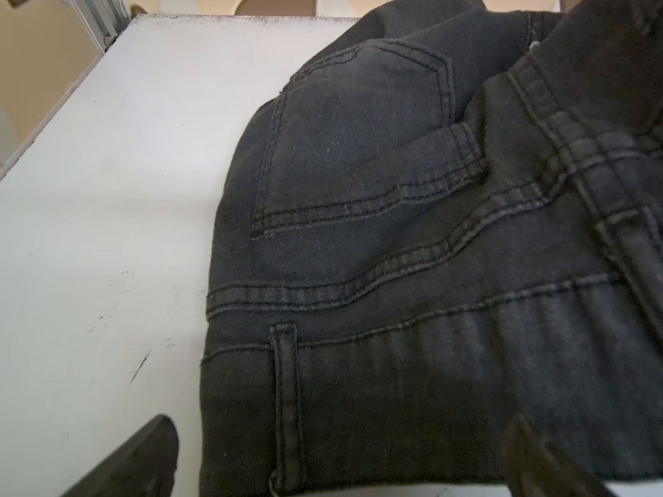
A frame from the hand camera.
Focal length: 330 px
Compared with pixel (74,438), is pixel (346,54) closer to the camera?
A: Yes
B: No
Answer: B
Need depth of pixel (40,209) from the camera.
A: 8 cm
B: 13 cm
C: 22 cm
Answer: C
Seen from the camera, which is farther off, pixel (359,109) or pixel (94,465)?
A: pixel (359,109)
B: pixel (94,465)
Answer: A
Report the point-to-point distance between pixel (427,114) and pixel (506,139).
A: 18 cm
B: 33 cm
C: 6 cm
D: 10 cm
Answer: C
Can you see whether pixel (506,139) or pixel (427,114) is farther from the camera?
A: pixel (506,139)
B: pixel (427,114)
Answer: B
